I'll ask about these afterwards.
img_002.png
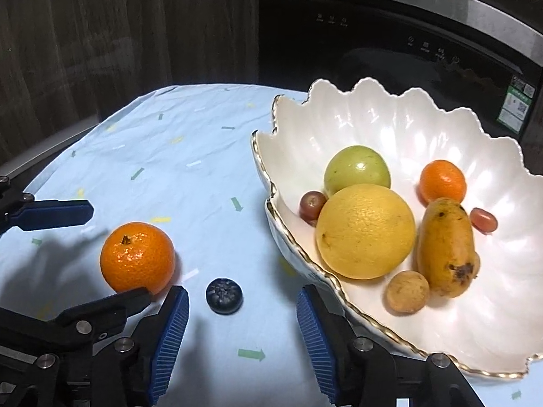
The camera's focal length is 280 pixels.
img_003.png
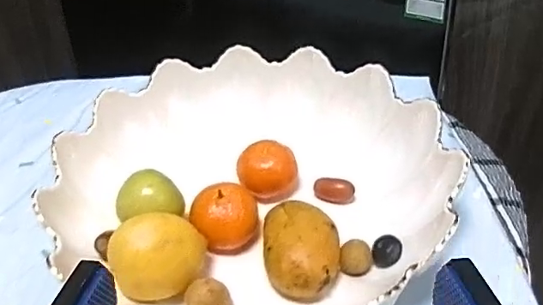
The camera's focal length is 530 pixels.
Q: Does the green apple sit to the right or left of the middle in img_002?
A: right
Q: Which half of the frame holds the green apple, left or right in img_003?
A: left
